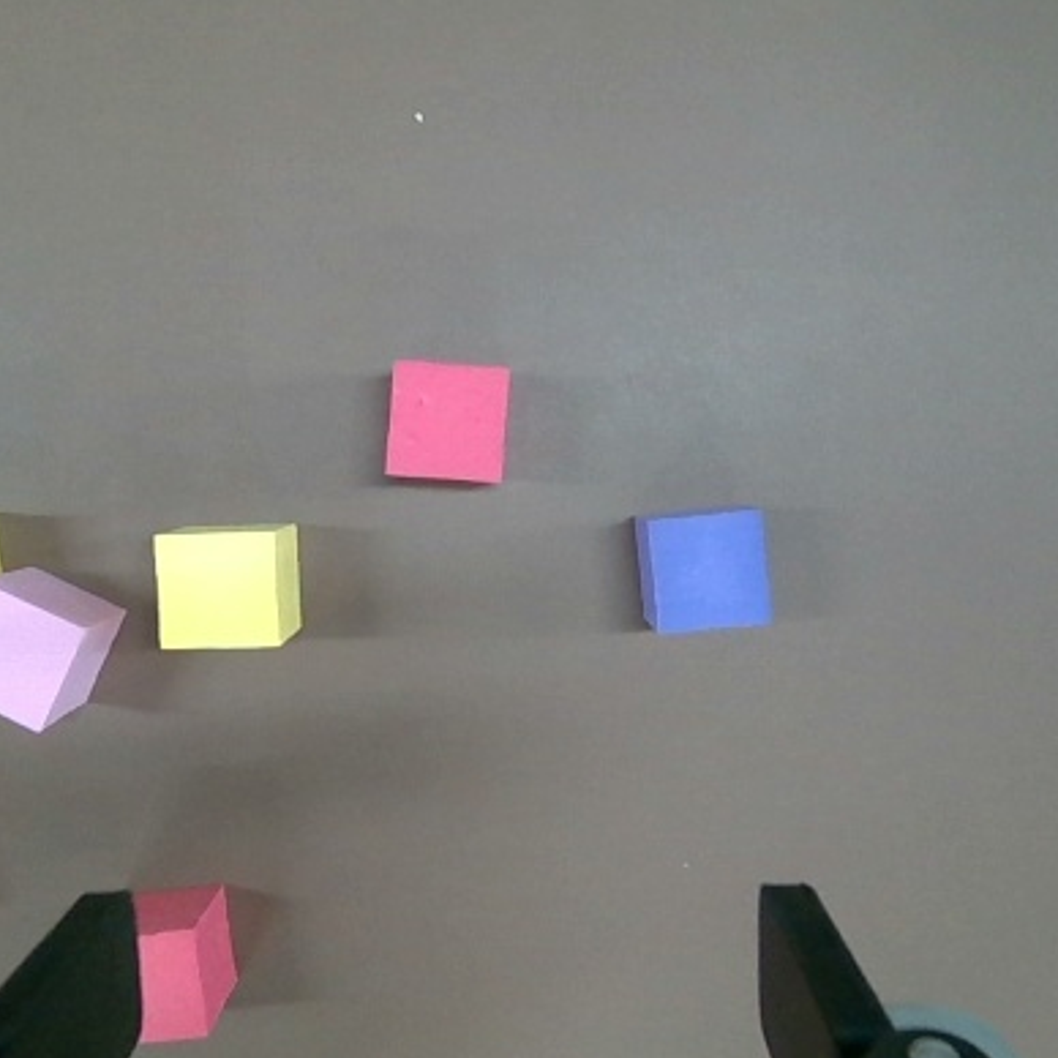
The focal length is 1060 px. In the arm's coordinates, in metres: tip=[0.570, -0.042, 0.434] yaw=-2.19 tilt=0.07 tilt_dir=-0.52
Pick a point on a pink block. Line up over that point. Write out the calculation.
Pink block: at (31, 642)
Going straight down, the gripper lands at: (499, 591)
Gap right in the image: about -0.239 m
Gap up in the image: about -0.014 m
Image right, in the arm's axes = (cos(yaw), sin(yaw)) = (cos(-2.19), sin(-2.19)) = (-0.580, -0.814)
Image up, in the arm's axes = (-sin(yaw), cos(yaw)) = (0.814, -0.580)
Move = gap right * image right + gap up * image up = -0.239 * (-0.580, -0.814) + (-0.014) * (0.814, -0.580) = (0.127, 0.203) m
Target = tip + move = (0.570, -0.042) + (0.127, 0.203) = (0.697, 0.161) m
Length of the move = sqrt(0.127^2 + 0.203^2) = 0.239 m
Lined up before the move (within 0.02 m)? 0.239 >= 0.02, so no
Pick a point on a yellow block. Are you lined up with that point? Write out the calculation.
Yellow block: at (224, 579)
Going straight down, the gripper lands at: (499, 591)
Gap right in the image: about -0.139 m
Gap up in the image: about 0.016 m
Image right, in the arm's axes = (cos(yaw), sin(yaw)) = (cos(-2.19), sin(-2.19)) = (-0.580, -0.814)
Image up, in the arm's axes = (-sin(yaw), cos(yaw)) = (0.814, -0.580)
Move = gap right * image right + gap up * image up = -0.139 * (-0.580, -0.814) + 0.016 * (0.814, -0.580) = (0.094, 0.104) m
Target = tip + move = (0.570, -0.042) + (0.094, 0.104) = (0.664, 0.062) m
Length of the move = sqrt(0.094^2 + 0.104^2) = 0.140 m
Lined up (within 0.02 m)? 0.140 >= 0.02, so no
